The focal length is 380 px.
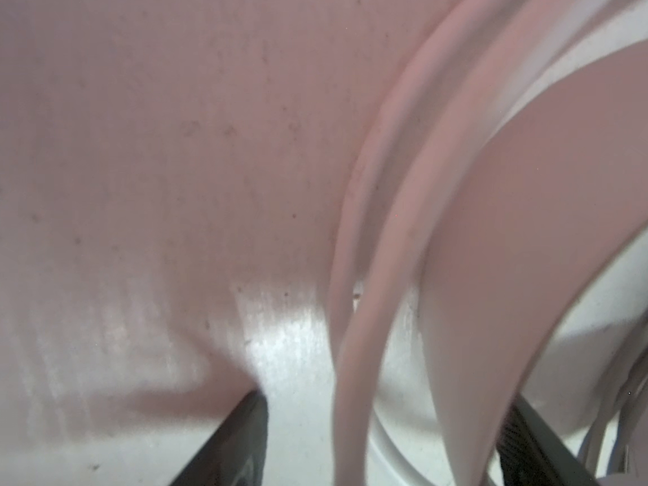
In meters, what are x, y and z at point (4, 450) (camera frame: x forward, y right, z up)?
(0.097, -0.066, -0.040)

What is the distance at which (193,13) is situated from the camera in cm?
6.3

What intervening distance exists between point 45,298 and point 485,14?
10.0cm

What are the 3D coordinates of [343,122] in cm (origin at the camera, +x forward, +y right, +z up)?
(7.5, 0.4, 2.3)

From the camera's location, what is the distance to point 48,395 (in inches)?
3.64

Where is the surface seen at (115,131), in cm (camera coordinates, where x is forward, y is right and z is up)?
(7.0, -3.5, 1.8)

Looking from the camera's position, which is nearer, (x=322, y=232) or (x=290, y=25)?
(x=290, y=25)

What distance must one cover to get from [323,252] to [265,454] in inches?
2.35

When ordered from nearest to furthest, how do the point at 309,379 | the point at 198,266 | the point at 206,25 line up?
the point at 206,25, the point at 198,266, the point at 309,379

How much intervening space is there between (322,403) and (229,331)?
3.5cm

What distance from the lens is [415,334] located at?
0.346ft

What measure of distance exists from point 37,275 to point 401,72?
7.7 centimetres

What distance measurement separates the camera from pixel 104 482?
107 millimetres

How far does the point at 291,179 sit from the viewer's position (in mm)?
79

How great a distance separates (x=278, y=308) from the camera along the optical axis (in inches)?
3.68

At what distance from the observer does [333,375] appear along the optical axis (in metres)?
0.11

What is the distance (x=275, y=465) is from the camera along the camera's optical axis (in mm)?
117

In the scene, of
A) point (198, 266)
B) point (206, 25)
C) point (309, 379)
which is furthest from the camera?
point (309, 379)

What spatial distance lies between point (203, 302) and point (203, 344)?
1.1 cm

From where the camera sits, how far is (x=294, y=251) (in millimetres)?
87

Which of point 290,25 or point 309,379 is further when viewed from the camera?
point 309,379

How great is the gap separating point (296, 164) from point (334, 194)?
0.01 m
